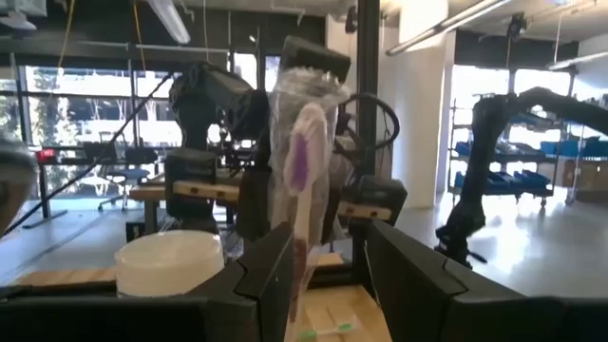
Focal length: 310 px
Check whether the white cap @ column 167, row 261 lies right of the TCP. Nope
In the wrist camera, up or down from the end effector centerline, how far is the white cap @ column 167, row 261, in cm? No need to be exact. 12 centimeters down
